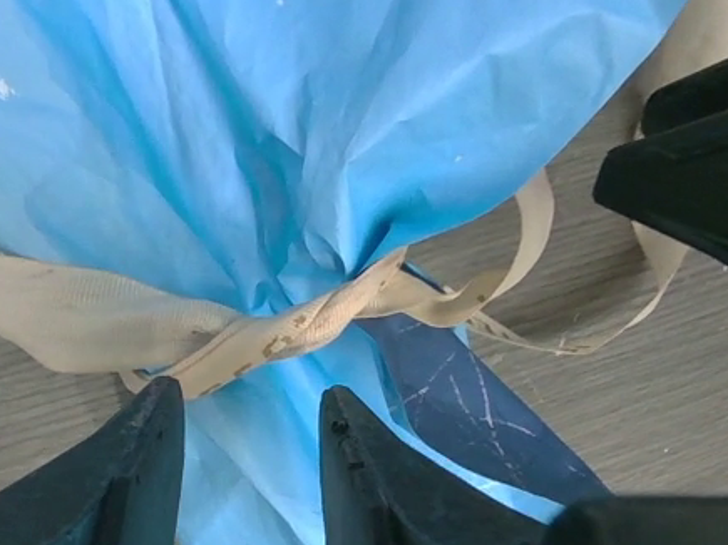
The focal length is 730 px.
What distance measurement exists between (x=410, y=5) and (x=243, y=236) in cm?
6.1

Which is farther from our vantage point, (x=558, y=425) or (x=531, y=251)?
(x=558, y=425)

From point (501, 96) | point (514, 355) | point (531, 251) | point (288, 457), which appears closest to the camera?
point (501, 96)

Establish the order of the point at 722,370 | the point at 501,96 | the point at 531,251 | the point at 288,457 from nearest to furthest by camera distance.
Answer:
the point at 501,96 < the point at 288,457 < the point at 531,251 < the point at 722,370

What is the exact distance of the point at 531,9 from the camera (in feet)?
0.454

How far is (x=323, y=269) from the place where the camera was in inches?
6.52

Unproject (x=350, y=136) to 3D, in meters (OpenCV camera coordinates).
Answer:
(-0.003, -0.027, 0.149)

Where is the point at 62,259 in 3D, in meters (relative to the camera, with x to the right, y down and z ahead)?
(-0.067, -0.003, 0.154)

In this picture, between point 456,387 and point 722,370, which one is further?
point 722,370

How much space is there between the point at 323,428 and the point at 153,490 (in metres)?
0.033

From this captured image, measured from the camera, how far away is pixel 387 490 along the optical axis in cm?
8.5

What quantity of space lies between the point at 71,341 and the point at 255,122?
0.063 metres

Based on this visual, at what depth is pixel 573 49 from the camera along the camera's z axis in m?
0.143

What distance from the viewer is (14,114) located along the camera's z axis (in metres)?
0.146

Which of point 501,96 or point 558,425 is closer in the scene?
point 501,96

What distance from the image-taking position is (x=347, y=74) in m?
0.150

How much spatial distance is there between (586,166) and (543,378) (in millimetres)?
80

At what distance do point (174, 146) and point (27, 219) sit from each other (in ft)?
0.120

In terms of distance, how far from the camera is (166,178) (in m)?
0.162

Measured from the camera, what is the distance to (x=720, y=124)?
5.97 inches

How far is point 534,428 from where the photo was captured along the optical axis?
186 millimetres

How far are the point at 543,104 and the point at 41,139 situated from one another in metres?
0.104

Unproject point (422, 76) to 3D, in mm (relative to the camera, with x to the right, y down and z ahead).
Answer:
(11, -37, 143)
